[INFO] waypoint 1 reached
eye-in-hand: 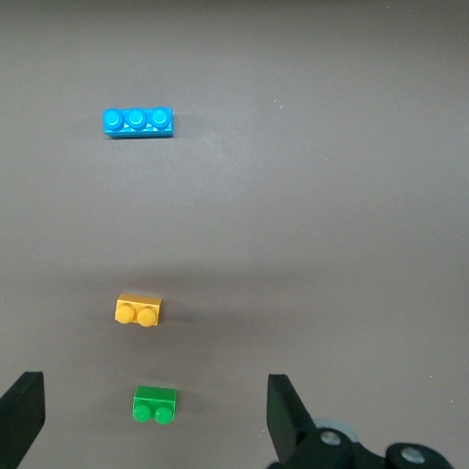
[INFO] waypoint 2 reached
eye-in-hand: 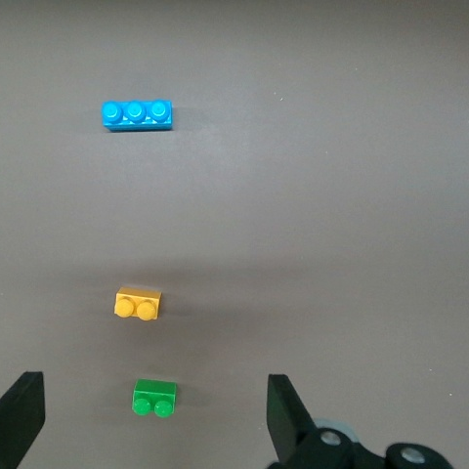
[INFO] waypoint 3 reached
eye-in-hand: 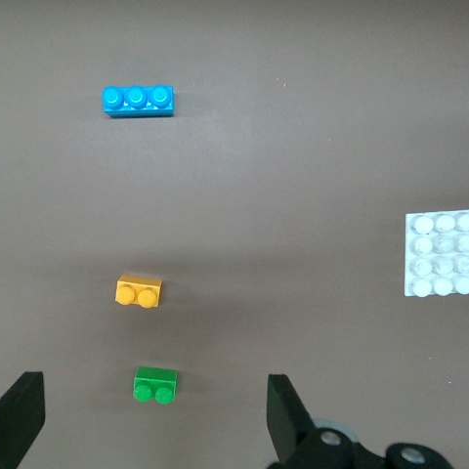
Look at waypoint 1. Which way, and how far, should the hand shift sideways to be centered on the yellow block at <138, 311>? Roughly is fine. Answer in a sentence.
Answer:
In the left-right direction, the yellow block at <138, 311> is displaced from the claw by 5 cm to the left.
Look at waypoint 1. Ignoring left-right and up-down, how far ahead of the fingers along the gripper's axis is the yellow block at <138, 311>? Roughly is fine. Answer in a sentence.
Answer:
The approach depth from the fingertips to the yellow block at <138, 311> is about 38 cm.
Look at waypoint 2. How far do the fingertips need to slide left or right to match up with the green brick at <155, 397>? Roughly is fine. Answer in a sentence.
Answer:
For the fingers to line up with the green brick at <155, 397>, the hand should shift 3 cm to the left.
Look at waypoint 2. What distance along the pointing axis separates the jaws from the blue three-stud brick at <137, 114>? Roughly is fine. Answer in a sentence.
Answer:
Measured along the approach axis, the fingertips are short of the blue three-stud brick at <137, 114> by 36 cm.
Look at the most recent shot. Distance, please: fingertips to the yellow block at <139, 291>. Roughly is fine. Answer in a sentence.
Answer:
The distance from the fingertips to the yellow block at <139, 291> is 39 cm.
